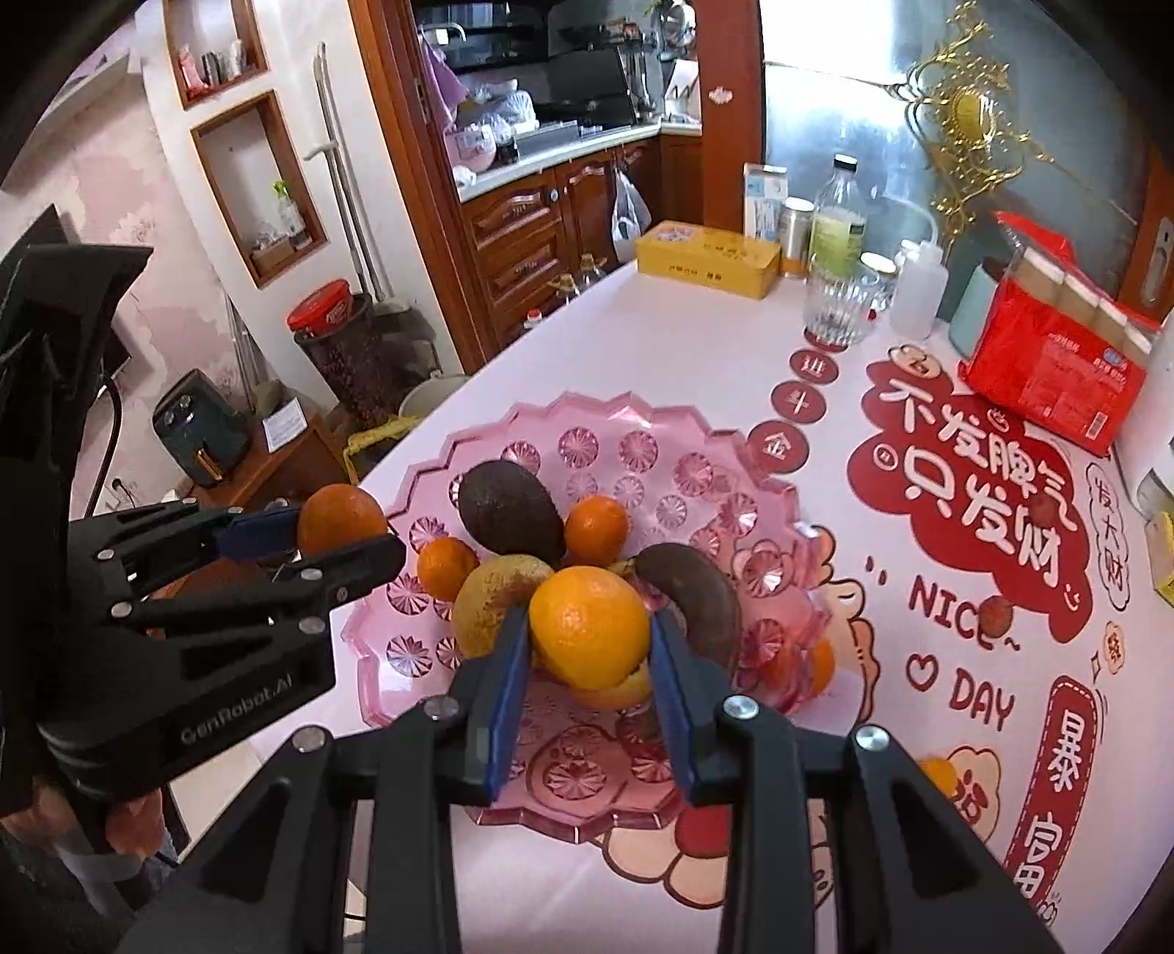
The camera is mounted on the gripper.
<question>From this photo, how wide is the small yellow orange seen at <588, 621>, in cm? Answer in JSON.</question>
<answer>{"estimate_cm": 3.1}</answer>
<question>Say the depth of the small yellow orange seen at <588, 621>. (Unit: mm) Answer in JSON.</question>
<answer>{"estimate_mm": 111}</answer>
